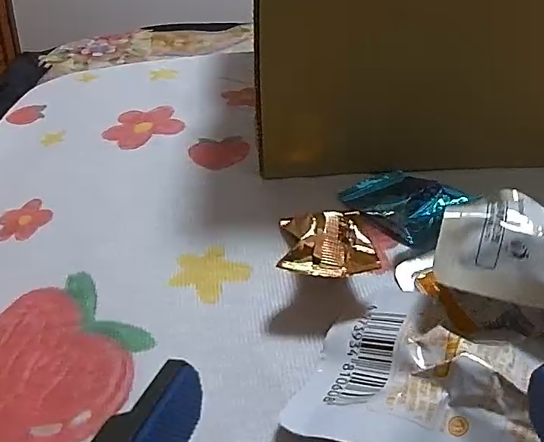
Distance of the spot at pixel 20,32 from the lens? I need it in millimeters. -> 1843 mm from the camera.
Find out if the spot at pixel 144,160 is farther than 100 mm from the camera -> yes
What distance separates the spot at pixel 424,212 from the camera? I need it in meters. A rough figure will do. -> 0.19 m, roughly.
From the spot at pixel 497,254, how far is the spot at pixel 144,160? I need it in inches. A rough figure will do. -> The distance is about 8 in.
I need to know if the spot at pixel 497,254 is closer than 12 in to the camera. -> yes
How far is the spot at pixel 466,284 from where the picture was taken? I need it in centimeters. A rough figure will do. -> 14 cm, roughly.
